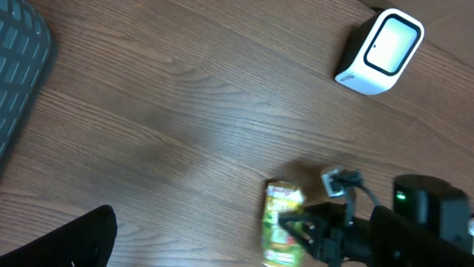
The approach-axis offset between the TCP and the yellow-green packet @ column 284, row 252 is 18.2 cm.
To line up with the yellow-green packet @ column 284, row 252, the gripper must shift right.
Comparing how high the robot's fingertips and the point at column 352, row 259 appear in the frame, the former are higher.
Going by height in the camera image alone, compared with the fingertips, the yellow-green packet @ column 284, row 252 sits lower.
